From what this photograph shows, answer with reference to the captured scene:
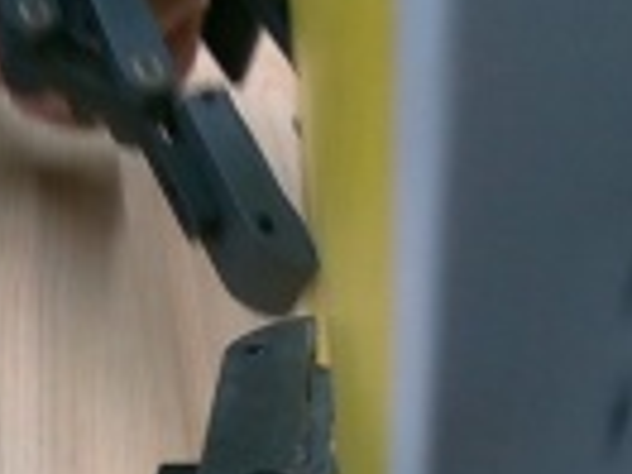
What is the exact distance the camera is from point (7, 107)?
35.7cm

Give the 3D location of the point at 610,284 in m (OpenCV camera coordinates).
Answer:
(0.011, 0.002, 0.040)

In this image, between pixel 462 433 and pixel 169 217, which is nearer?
pixel 462 433

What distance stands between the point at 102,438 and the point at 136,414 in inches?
0.39

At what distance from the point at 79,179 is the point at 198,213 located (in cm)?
14.3

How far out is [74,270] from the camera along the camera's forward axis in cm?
28.3

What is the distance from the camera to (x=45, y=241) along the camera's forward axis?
294 mm

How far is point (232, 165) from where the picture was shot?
184 millimetres

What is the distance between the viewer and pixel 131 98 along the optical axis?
0.19 m

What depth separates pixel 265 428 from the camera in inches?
3.32

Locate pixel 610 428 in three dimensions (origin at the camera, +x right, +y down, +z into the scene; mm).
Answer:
(12, 8, 43)

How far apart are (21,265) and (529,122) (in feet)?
0.86

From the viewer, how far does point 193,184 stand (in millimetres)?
190

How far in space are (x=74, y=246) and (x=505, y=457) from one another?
26.0 centimetres

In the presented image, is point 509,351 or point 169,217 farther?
point 169,217

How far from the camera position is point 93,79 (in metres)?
0.19

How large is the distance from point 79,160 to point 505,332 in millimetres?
303

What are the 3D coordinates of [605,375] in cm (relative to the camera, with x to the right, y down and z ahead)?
(1.2, 0.6, 4.2)

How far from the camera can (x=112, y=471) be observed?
0.729 feet
